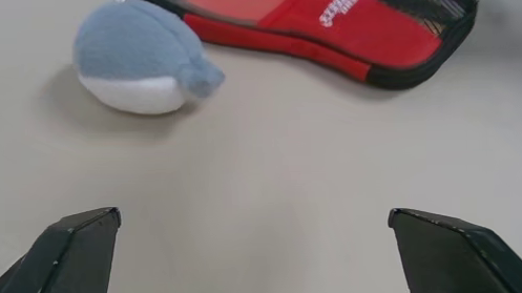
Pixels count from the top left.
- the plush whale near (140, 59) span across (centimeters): 7
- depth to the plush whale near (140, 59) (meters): 0.22
